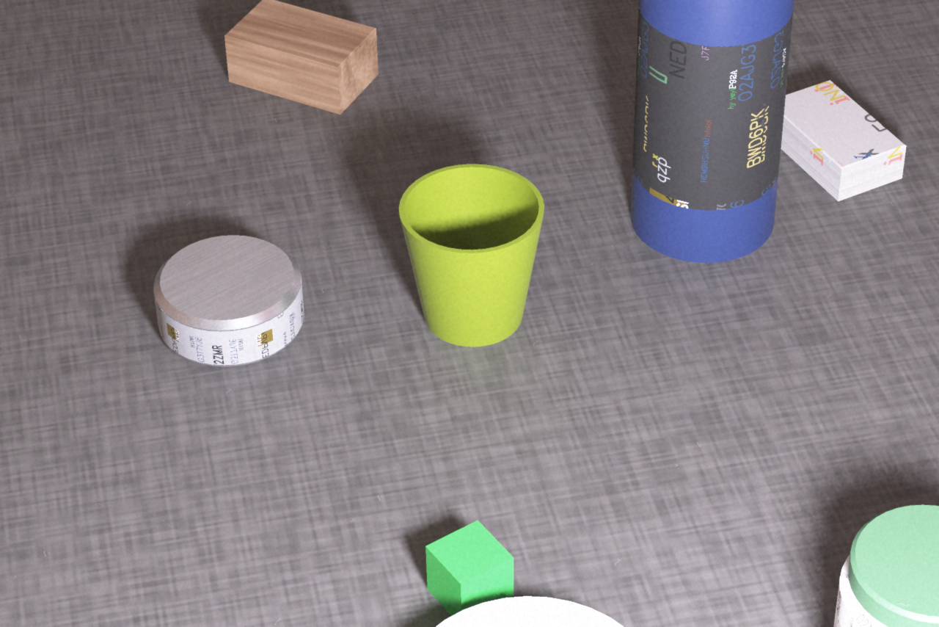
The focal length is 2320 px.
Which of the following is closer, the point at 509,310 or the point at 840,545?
the point at 840,545

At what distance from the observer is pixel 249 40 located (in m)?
1.516

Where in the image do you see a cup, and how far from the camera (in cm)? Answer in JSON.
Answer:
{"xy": [472, 279], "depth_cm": 129.4}

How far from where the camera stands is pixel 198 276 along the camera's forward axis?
52.56 inches

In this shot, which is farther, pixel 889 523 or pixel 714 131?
pixel 714 131

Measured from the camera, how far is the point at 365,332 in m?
1.349

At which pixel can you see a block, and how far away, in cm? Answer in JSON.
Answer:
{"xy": [302, 55], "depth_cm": 150.2}

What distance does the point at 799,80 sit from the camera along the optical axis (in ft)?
5.043

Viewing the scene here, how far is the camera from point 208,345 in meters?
1.313

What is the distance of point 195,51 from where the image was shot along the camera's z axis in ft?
5.163

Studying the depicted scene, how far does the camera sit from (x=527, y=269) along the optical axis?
131.5cm

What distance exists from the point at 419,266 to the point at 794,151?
290 mm

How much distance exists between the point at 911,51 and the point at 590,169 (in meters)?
0.255

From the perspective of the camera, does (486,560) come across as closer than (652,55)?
Yes

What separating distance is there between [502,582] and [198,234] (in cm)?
35.9

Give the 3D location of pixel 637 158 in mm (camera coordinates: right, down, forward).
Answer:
(100, -92, 1382)

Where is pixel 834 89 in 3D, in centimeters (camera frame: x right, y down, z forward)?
(23.3, -14.3, 148.3)

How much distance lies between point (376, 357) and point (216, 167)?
214mm

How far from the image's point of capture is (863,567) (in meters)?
1.054
